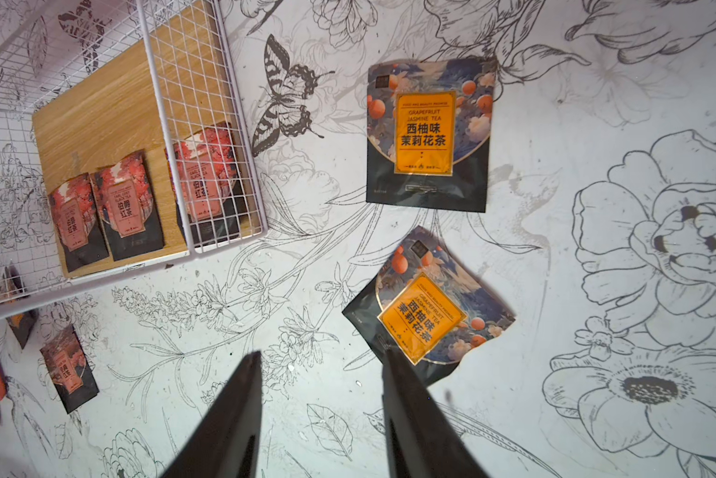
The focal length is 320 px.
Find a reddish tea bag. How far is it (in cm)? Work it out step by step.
Pixel: (74, 212)
Endpoints: (67, 181), (87, 264)
Apparent span = √((87 - 67)² + (264 - 181)²) = 85 px
Actual span ≈ 9.0 cm
Distance from the camera = focal length · actual span / apparent span = 320 · 9.0 / 85 = 33.9 cm
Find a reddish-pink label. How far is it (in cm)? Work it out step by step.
Pixel: (124, 208)
Endpoints: (117, 183), (131, 234)
Apparent span = √((131 - 117)² + (234 - 183)²) = 53 px
Actual span ≈ 5.0 cm
Distance from the camera = focal length · actual span / apparent span = 320 · 5.0 / 53 = 30.2 cm
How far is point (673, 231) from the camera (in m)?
0.17
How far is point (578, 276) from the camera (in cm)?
18.3
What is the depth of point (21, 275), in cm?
43.9
